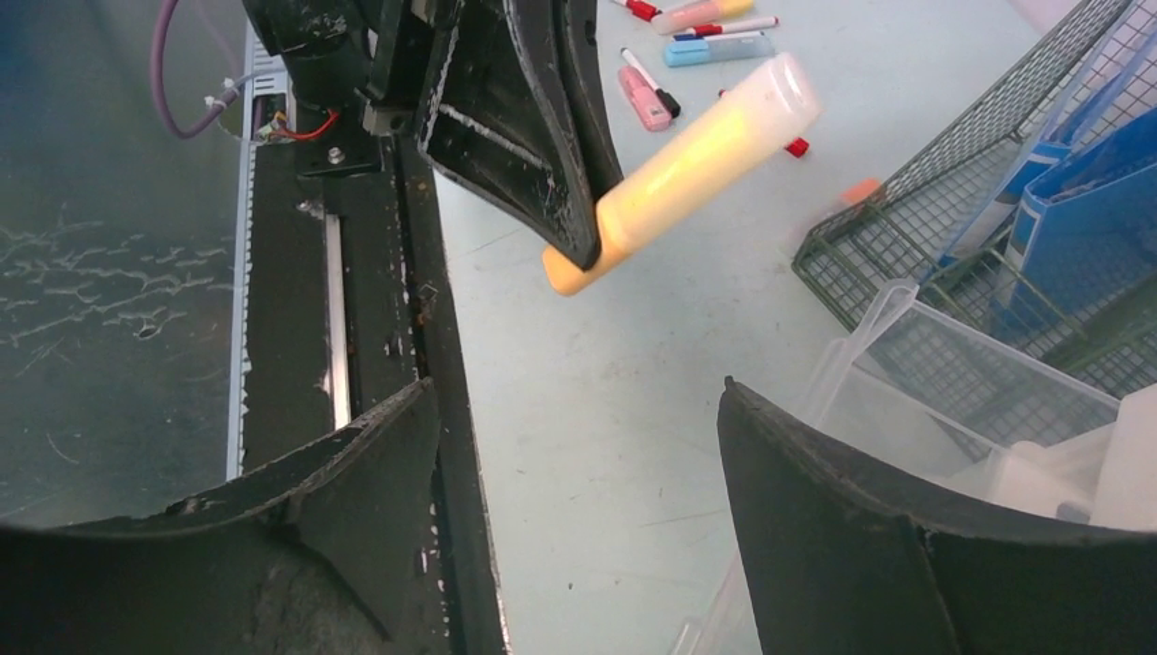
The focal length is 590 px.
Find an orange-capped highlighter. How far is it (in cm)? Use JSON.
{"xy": [760, 116], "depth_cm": 16.3}
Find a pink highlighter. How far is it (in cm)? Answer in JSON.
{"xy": [644, 101], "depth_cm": 56.2}
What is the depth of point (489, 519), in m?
0.38
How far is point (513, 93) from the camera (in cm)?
21.2
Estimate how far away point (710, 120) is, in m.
0.17
